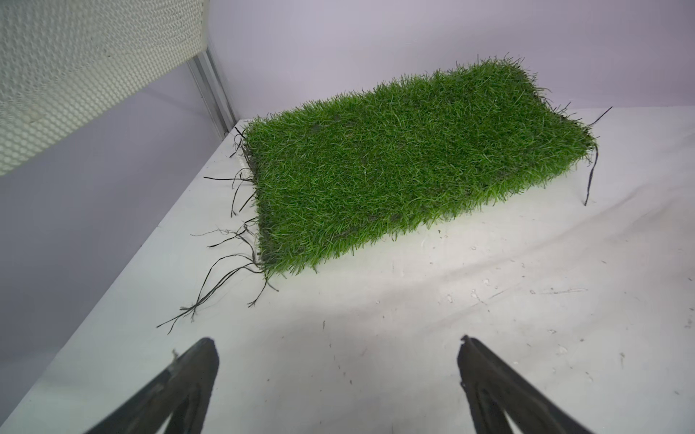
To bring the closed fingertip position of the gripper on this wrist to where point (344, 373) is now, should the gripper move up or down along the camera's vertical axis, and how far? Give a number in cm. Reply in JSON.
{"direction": "down", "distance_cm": 4.8}

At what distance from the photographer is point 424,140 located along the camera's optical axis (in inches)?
10.28

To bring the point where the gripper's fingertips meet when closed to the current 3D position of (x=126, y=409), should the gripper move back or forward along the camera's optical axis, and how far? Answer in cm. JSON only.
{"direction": "back", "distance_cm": 3.5}

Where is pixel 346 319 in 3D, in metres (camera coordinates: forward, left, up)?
(0.183, -0.001, -0.074)

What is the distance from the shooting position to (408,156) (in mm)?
254

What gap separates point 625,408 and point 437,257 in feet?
0.414

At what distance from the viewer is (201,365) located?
84 millimetres

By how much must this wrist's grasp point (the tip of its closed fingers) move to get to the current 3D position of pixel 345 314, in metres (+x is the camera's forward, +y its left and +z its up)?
(0.090, 0.000, -0.021)

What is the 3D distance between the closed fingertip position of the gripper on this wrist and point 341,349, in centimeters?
8.3

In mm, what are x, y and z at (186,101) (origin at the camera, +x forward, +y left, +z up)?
(337, 221, 146)

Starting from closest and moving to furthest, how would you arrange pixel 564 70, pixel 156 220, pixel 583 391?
pixel 583 391
pixel 156 220
pixel 564 70

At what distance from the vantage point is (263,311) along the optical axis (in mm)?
193

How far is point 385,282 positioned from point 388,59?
0.335 m

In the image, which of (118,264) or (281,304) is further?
(118,264)

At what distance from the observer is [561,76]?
0.358 m

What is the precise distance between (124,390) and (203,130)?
315 millimetres

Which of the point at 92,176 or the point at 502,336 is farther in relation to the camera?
the point at 92,176

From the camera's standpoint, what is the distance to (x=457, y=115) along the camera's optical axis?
0.875ft

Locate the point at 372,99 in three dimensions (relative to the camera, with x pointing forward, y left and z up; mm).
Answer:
(283, -31, 125)

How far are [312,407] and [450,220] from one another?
18.1 centimetres

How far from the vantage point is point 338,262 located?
217 mm

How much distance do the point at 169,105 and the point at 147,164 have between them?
84mm

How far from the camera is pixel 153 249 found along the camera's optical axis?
0.252 meters

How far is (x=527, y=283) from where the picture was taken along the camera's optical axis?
7.34 inches

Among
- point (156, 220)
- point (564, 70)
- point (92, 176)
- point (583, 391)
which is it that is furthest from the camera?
point (564, 70)

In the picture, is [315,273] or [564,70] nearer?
[315,273]

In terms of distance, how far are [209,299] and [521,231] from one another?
27.8cm
